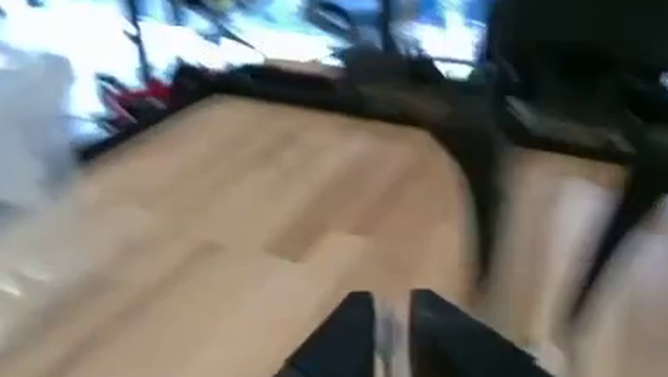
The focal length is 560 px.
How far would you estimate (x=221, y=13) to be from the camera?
11.891 feet

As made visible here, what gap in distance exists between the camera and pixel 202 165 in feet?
1.93

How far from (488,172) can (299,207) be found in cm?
31.6

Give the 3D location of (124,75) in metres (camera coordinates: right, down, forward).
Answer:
(-1.254, -0.671, 3.357)

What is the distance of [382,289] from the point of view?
0.41 meters

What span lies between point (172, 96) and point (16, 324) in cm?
41.9

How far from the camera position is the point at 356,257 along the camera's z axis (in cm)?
44.7

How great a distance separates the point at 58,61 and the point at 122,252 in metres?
0.16

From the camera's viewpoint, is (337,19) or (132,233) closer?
(132,233)

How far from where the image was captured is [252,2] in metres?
3.53

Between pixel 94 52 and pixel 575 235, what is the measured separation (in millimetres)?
3784

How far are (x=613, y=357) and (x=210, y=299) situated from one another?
27.3cm

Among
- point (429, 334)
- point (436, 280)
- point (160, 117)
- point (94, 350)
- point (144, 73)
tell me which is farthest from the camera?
point (144, 73)

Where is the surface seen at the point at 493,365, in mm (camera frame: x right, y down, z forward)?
(21, 23, 72)

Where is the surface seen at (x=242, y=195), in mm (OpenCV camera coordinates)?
(-88, 7, 536)

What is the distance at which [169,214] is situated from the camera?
1.650 ft

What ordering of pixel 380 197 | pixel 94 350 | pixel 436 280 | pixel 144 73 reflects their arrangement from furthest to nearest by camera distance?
pixel 144 73 → pixel 380 197 → pixel 436 280 → pixel 94 350

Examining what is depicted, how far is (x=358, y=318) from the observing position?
0.09 meters

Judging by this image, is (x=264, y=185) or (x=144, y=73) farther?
(x=144, y=73)

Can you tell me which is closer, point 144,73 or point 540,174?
point 540,174

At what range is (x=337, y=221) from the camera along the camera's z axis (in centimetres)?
49.5

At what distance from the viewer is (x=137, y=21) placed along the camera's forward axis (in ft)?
10.12

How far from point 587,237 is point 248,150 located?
35.2cm
